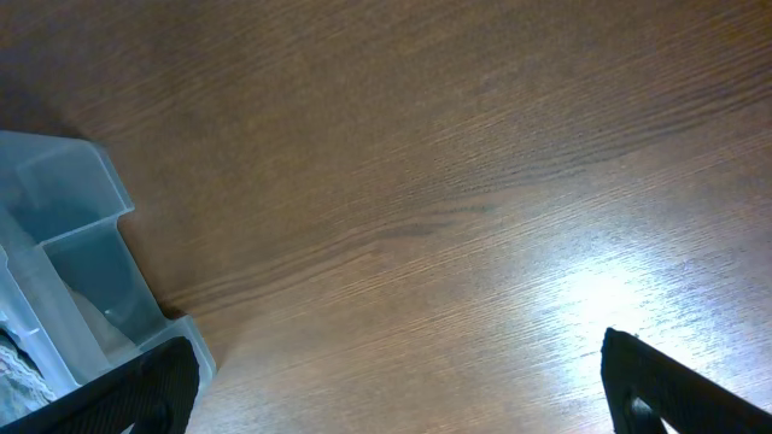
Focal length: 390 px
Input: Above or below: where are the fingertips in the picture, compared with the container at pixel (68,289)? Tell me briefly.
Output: The fingertips appear below the container at pixel (68,289) in the picture.
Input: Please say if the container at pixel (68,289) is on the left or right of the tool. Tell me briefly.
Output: Looks like left.
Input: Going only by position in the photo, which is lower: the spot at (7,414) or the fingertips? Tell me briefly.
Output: The spot at (7,414) is lower in the photo.
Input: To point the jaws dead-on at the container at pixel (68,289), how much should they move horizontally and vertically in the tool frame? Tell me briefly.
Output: Move 19.7 centimeters to the left and 7.2 centimeters down.
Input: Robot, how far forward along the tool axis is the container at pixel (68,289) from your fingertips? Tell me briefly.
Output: Close to 12.8 centimeters.
